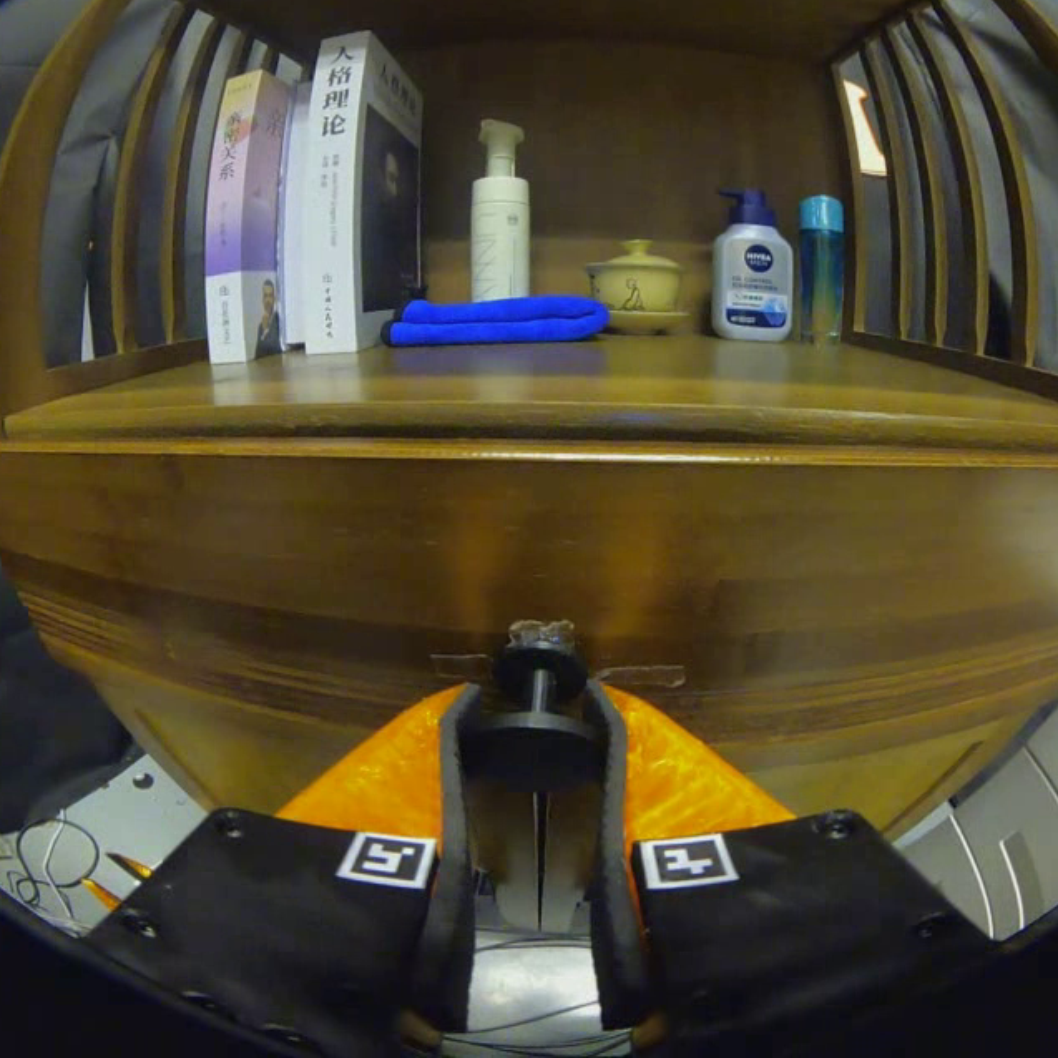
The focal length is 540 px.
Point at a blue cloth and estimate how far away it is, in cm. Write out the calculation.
Pixel: (514, 321)
Opposite edges: (388, 323), (608, 316)
Size in the image = √((608 − 388)² + (323 − 316)²) = 220 px
Real size ≈ 13.5 cm
Distance = focal length × real size / size in the image = 540 × 13.5 / 220 = 33.1 cm
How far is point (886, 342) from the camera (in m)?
0.368
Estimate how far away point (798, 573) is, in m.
0.146
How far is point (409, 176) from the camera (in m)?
0.358
